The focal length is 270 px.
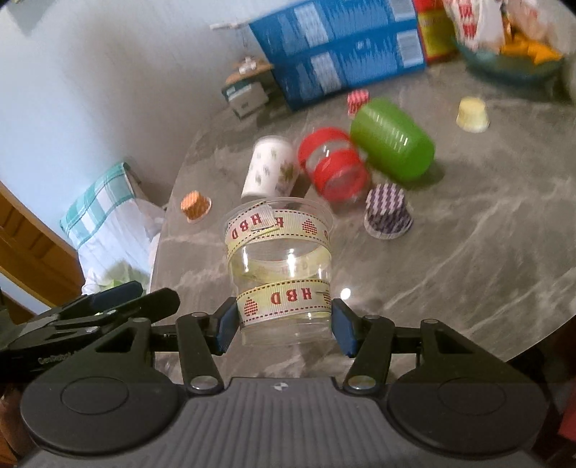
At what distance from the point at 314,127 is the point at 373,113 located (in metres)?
0.180

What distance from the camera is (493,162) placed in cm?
23.1

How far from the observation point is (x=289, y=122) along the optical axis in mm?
470

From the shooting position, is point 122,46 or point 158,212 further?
point 158,212

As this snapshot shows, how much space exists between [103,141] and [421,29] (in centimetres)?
94.1

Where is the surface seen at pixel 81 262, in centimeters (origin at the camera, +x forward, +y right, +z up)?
(89.6, -86.6, -9.7)

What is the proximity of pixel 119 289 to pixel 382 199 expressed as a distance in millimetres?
263

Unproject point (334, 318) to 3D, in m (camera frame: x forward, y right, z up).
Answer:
(0.122, 0.023, -0.037)

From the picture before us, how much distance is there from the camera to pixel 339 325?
11.4cm

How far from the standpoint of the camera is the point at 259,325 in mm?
119

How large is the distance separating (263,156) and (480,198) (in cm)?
24.7

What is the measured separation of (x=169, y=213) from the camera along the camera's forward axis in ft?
1.531

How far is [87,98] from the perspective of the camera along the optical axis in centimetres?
57.4

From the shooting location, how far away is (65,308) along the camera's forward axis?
16.8 centimetres

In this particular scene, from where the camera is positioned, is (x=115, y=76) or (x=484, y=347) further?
(x=115, y=76)

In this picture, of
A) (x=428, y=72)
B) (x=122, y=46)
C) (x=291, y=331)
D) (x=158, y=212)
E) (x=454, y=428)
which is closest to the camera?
(x=454, y=428)

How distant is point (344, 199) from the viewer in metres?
0.287

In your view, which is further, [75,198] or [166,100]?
[75,198]

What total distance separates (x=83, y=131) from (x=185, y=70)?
41.3 centimetres

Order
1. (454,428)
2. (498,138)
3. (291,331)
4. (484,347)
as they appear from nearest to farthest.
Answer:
1. (454,428)
2. (291,331)
3. (484,347)
4. (498,138)

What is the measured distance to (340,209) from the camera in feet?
0.959

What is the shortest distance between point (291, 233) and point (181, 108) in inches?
28.98

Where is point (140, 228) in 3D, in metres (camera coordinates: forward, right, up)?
(0.785, -0.470, 0.037)
